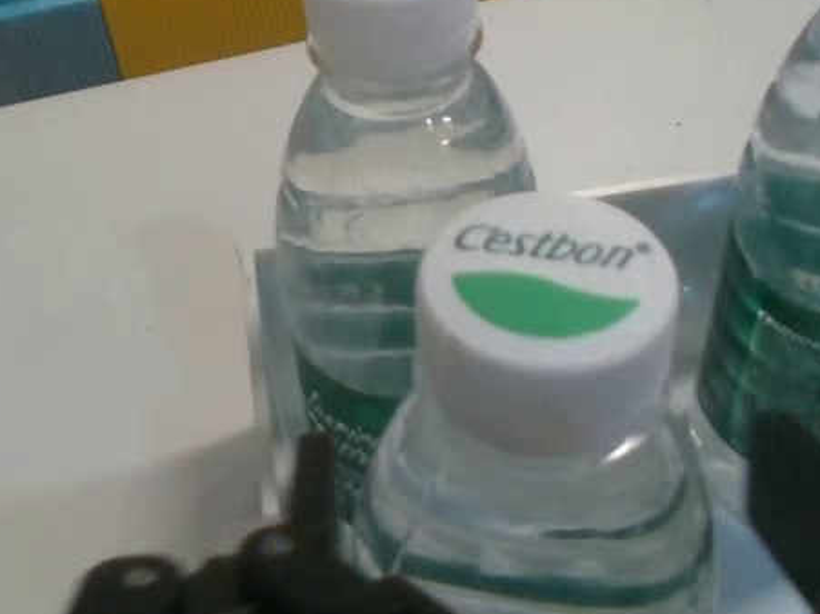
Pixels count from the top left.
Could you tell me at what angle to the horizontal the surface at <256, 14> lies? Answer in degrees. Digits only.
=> 87
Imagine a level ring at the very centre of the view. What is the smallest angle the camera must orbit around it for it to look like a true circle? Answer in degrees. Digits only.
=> 44
